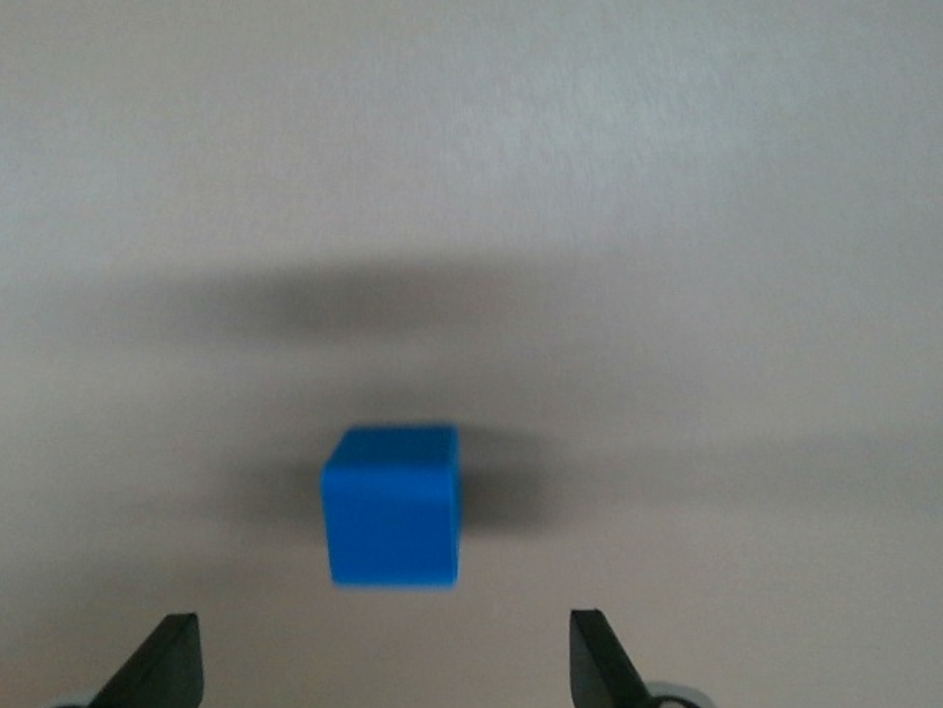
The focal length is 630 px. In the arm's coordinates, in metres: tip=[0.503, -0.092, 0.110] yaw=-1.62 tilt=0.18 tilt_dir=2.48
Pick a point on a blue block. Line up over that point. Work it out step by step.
Blue block: at (388, 486)
Spot straight below the gripper: (415, 508)
Error right in the picture ≈ -0.010 m
Error up in the picture ≈ 0.008 m
Picture right, in the arm's axes = (cos(yaw), sin(yaw)) = (cos(-1.62), sin(-1.62)) = (-0.049, -0.999)
Picture up, in the arm's axes = (-sin(yaw), cos(yaw)) = (0.999, -0.049)
Move = error right × picture right + error up × picture up = -0.010 × (-0.049, -0.999) + 0.008 × (0.999, -0.049) = (0.008, 0.010) m
Goal = tip + move = (0.503, -0.092) + (0.008, 0.010) = (0.511, -0.082) m
Length of the move = √(0.008² + 0.010²) = 0.013 m
Already lined up (within 0.02 m)? 0.013 < 0.02, so yes
